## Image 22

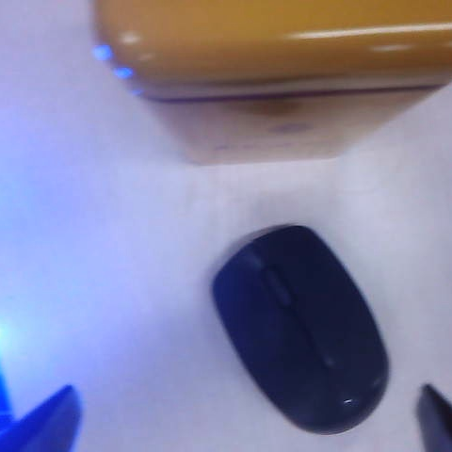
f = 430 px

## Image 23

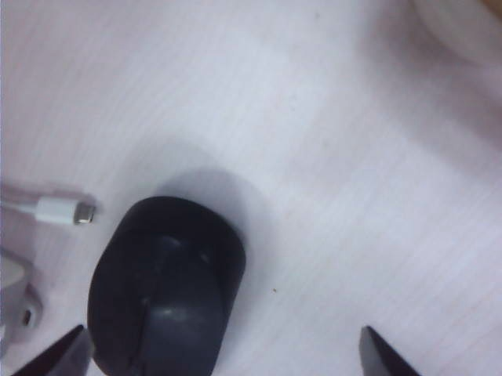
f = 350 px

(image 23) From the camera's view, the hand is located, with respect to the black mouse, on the right.
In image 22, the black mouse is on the right.
